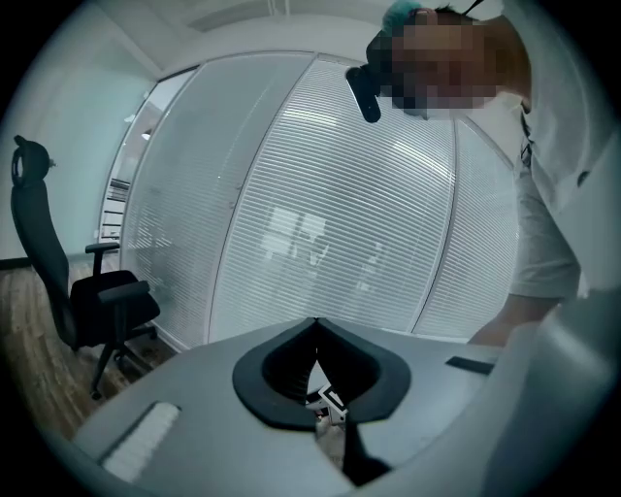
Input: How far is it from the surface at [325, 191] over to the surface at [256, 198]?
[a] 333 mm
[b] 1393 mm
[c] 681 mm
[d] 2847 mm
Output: [a]
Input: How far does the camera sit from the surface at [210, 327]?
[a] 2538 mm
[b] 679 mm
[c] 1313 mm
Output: [b]
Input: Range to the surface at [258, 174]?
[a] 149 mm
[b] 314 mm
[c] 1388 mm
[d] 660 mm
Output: [d]
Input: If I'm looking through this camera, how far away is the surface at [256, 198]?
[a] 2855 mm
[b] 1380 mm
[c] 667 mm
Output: [c]
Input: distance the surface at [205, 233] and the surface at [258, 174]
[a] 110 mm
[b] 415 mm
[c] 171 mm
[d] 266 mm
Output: [b]
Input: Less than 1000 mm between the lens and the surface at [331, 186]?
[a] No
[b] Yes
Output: [b]
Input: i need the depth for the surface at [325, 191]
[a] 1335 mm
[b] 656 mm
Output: [b]
